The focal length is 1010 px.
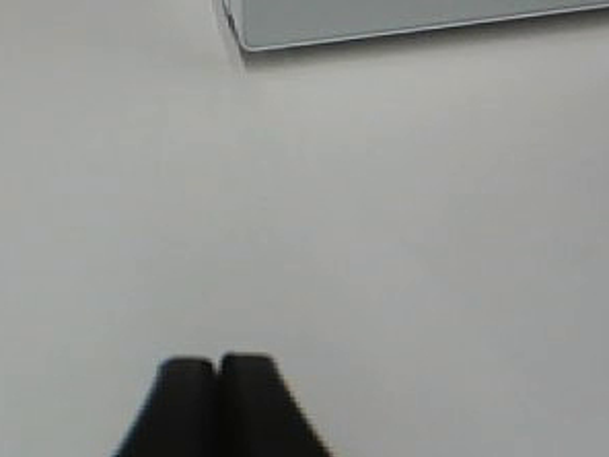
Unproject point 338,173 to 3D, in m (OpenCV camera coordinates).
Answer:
(0.014, -0.023, 0.434)

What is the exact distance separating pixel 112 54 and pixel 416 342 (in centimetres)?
20.6

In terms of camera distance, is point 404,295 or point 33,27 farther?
point 33,27

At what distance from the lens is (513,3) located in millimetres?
467

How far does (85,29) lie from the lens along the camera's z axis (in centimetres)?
48.8

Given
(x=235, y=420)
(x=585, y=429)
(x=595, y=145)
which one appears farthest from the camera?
(x=595, y=145)

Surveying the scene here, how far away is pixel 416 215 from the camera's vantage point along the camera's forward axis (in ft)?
1.381

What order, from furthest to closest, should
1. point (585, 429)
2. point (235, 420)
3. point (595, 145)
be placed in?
point (595, 145)
point (585, 429)
point (235, 420)

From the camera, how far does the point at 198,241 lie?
0.410m

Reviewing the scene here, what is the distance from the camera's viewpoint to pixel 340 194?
427mm

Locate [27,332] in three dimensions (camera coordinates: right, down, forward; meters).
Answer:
(-0.105, 0.040, 0.381)

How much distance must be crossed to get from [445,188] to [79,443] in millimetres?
182

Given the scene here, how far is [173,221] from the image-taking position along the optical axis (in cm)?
41.6

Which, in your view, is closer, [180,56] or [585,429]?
[585,429]

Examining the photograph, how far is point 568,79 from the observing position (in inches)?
18.57

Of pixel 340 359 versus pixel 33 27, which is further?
pixel 33 27

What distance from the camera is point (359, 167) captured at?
1.431 ft

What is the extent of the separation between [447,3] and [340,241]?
0.127 m

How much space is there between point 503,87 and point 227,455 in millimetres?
393

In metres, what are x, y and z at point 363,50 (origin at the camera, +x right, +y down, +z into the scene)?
(0.028, -0.085, 0.483)

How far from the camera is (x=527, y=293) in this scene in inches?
15.72

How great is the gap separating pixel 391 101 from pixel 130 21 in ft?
0.450

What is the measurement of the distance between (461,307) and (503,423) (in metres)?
0.048
